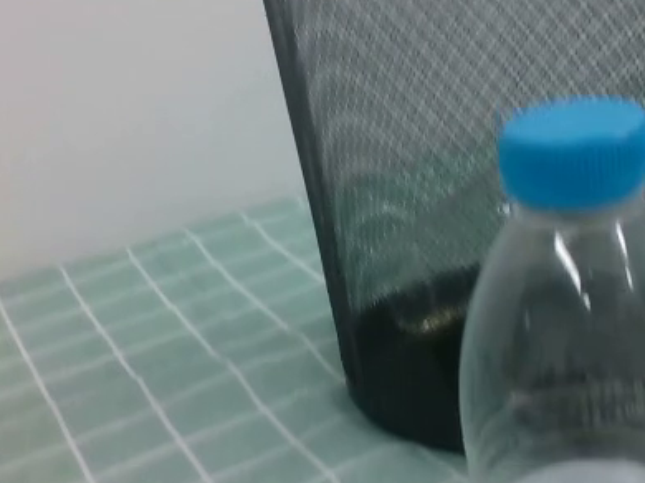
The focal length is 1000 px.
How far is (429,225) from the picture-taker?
498mm

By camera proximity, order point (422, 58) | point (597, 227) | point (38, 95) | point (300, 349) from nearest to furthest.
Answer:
point (597, 227) < point (422, 58) < point (300, 349) < point (38, 95)

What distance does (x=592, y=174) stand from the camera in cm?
19.4

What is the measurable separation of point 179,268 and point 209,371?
145 millimetres

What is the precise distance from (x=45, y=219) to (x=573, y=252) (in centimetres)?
57.9

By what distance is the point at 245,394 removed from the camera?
0.53m

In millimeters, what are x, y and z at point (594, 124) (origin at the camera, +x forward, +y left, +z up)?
(199, -54, 23)

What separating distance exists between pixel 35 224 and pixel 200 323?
0.18 m

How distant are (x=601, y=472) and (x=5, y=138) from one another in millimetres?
564

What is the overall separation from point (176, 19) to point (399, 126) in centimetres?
30.3

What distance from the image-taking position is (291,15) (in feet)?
1.40

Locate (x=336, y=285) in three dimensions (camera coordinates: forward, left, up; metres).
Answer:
(0.493, -0.007, -0.022)

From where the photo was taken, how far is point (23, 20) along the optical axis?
0.67 m

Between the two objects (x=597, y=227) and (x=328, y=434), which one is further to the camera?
(x=328, y=434)

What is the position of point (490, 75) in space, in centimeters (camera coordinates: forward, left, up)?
(46.6, -7.8, 7.7)

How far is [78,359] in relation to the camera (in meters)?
0.59

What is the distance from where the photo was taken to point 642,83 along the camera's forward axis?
464 millimetres

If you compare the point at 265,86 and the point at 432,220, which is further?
the point at 265,86

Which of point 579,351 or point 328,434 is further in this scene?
point 328,434

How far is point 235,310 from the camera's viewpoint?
62.6 cm

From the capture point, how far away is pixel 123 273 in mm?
699

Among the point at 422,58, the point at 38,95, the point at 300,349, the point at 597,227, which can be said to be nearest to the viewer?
the point at 597,227

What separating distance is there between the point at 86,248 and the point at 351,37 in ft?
1.21
